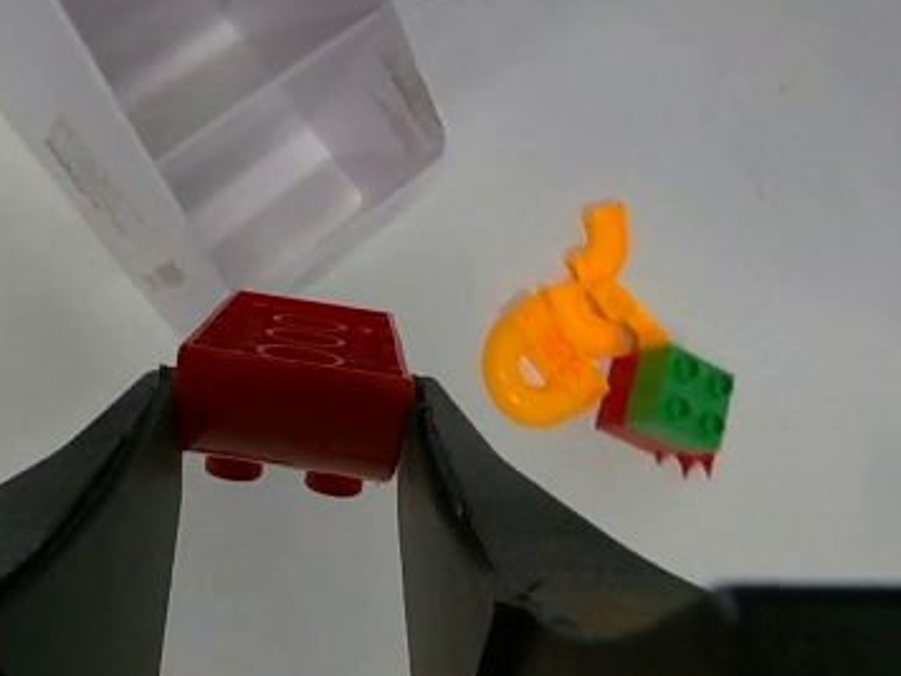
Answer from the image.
closest to cam between the red lego at (287, 381) and the green brick at (679, 393)?

the red lego

How wide does the green brick at (679, 393) measure? Round it.

0.04 m

